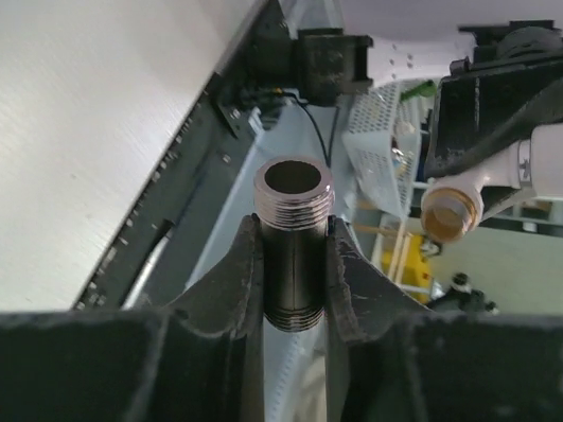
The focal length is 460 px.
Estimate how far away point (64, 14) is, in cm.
33.9
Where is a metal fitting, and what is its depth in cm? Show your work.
Position in the image: (293, 180)
Edge pixels: (293, 157), (293, 331)
Size in the image = 331 - 157 = 174 px
Real size ≈ 4.7 cm
Distance = focal length * real size / size in the image = 460 * 4.7 / 174 = 12.4 cm
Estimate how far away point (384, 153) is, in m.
0.891
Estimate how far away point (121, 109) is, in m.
0.398
